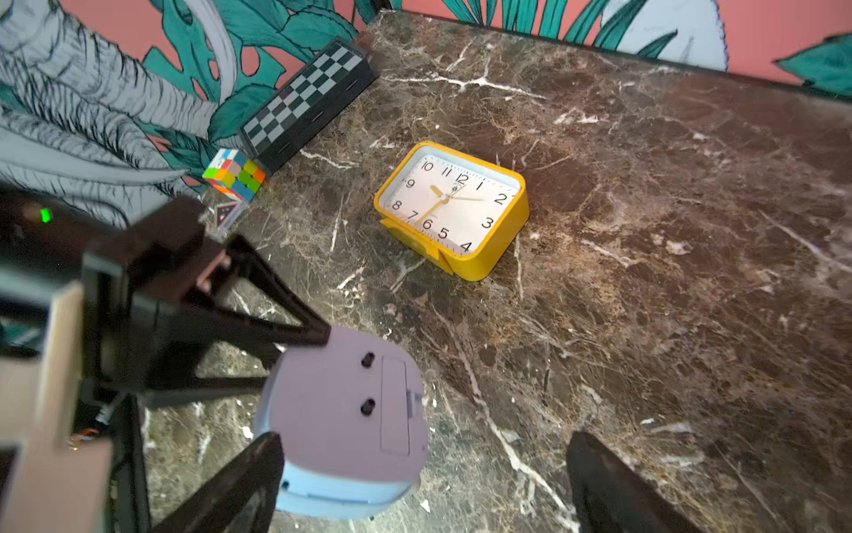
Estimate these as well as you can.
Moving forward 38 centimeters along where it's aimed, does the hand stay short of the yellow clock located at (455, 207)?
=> No
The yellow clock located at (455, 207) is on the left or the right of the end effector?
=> right
